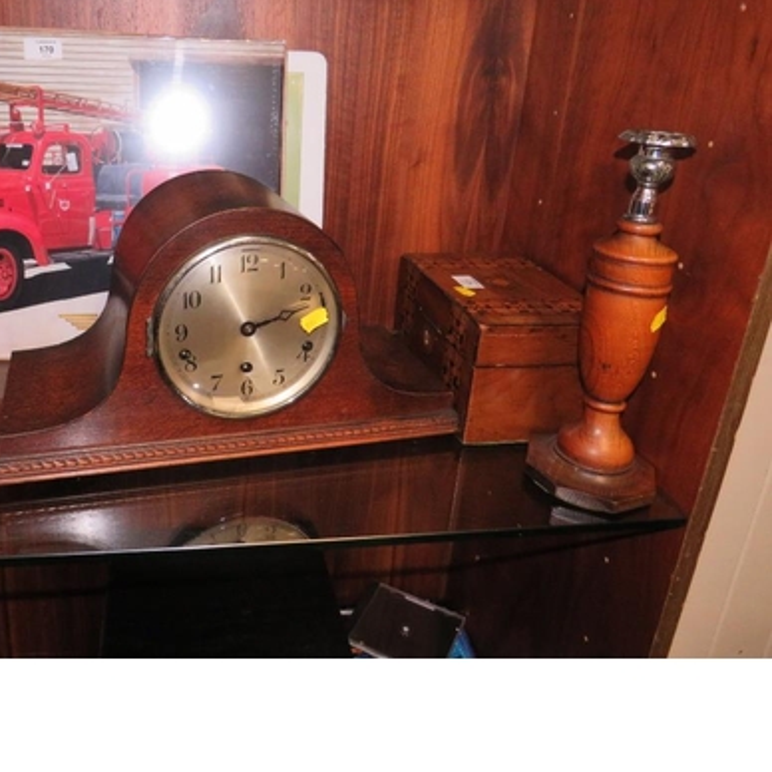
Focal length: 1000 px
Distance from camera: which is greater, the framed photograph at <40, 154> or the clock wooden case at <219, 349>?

I'd go with the framed photograph.

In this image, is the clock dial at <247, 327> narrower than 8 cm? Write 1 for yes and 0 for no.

0

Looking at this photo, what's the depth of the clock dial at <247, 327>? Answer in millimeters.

That's 879 mm.

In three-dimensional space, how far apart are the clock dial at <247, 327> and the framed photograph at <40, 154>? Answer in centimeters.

Somewhere around 31.5 cm.

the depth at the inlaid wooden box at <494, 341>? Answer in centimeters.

About 91.4 cm.

